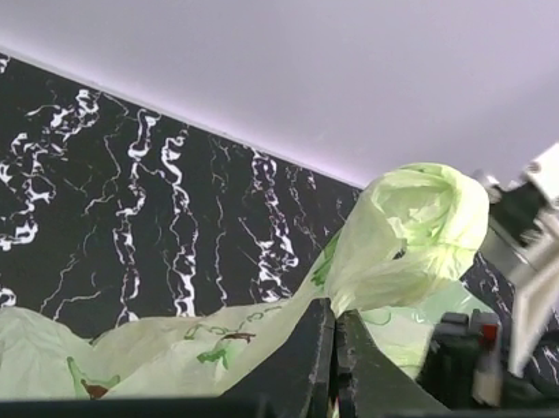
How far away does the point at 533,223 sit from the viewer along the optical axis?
0.172m

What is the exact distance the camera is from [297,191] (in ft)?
2.512

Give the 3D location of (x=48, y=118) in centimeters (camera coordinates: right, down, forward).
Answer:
(-25.0, -9.8, 62.3)

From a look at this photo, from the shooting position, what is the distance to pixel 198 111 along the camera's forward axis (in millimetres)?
765

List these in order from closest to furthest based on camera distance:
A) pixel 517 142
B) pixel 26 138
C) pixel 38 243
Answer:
pixel 38 243, pixel 26 138, pixel 517 142

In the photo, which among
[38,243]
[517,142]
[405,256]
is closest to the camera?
[405,256]

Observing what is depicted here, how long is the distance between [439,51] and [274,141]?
0.269m

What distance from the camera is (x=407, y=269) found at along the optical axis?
0.122 metres

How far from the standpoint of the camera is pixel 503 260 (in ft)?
0.589

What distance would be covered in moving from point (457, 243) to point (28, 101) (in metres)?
0.609

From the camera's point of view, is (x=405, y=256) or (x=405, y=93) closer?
(x=405, y=256)

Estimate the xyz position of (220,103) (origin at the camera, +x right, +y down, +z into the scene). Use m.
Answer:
(-0.079, -0.145, 0.766)

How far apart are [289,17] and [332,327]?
0.623 metres

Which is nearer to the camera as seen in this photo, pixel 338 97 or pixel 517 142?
pixel 338 97

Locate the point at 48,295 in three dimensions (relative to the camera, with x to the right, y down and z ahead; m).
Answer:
(-0.192, 0.074, 0.466)

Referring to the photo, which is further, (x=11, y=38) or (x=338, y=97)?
(x=338, y=97)

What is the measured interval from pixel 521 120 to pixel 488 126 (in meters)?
0.056

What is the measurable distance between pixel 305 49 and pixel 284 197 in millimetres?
197

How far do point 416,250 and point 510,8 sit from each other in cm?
70.7

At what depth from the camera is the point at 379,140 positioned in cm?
83.9

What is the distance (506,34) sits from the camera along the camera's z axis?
733mm

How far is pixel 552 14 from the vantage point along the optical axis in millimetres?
718

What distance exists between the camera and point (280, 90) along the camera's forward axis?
2.497ft
